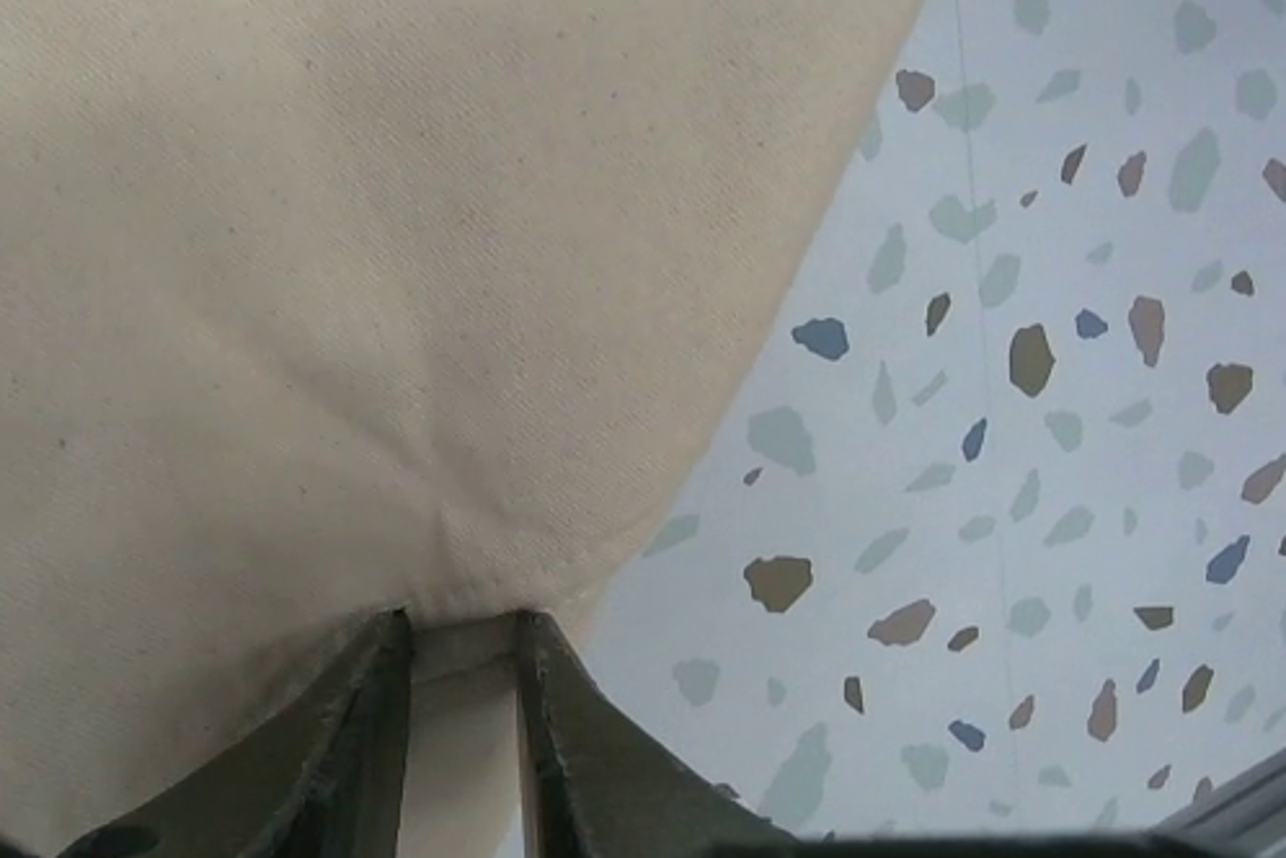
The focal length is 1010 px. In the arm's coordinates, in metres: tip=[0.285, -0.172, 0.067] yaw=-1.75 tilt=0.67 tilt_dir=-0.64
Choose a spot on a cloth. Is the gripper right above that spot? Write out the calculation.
Cloth: at (225, 246)
Going straight down, the gripper lands at: (460, 621)
Offset right in the picture ≈ -0.031 m
Offset up in the picture ≈ 0.055 m
Picture right, in the arm's axes = (cos(yaw), sin(yaw)) = (cos(-1.75), sin(-1.75)) = (-0.178, -0.984)
Picture up, in the arm's axes = (-sin(yaw), cos(yaw)) = (0.984, -0.178)
Move = offset right × picture right + offset up × picture up = -0.031 × (-0.178, -0.984) + 0.055 × (0.984, -0.178) = (0.060, 0.021) m
New position = tip + move = (0.285, -0.172) + (0.060, 0.021) = (0.345, -0.151) m
Length of the move = √(0.060² + 0.021²) = 0.064 m
Lined up (within 0.02 m)? 0.064 ≥ 0.02, so no
